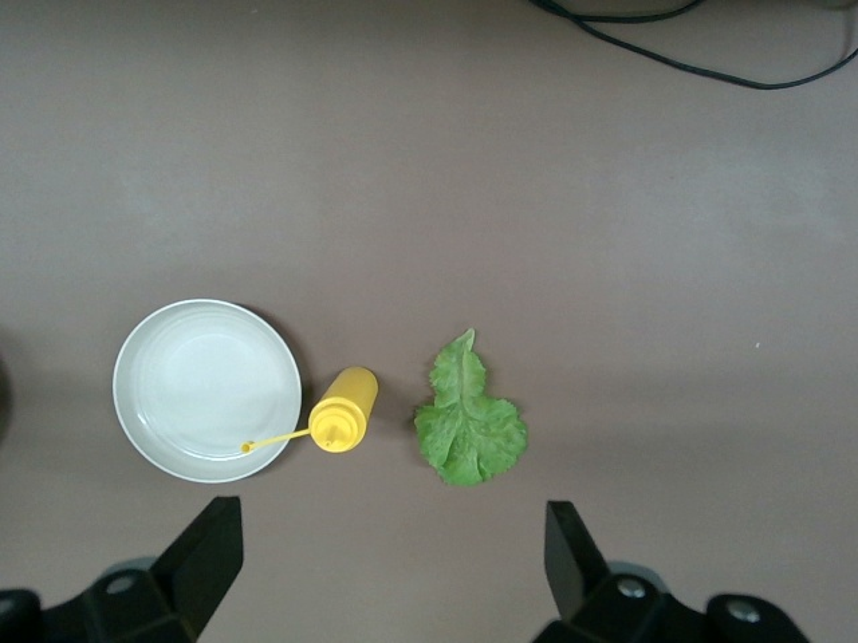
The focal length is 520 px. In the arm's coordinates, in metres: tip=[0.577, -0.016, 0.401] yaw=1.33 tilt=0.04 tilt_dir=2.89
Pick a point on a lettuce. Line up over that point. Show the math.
Lettuce: at (468, 426)
Spot straight below the gripper: (419, 350)
Error right in the picture ≈ 0.051 m
Error up in the picture ≈ -0.081 m
Picture right, in the arm's axes = (cos(yaw), sin(yaw)) = (cos(1.33), sin(1.33)) = (0.238, 0.971)
Picture up, in the arm's axes = (-sin(yaw), cos(yaw)) = (-0.971, 0.238)
Move = error right * picture right + error up * picture up = 0.051 * (0.238, 0.971) + (-0.081) * (-0.971, 0.238) = (0.091, 0.030) m
New position = tip + move = (0.577, -0.016) + (0.091, 0.030) = (0.668, 0.014) m
Length of the move = sqrt(0.091^2 + 0.030^2) = 0.096 m
Lined up before the move (within 0.02 m)? 0.096 >= 0.02, so no
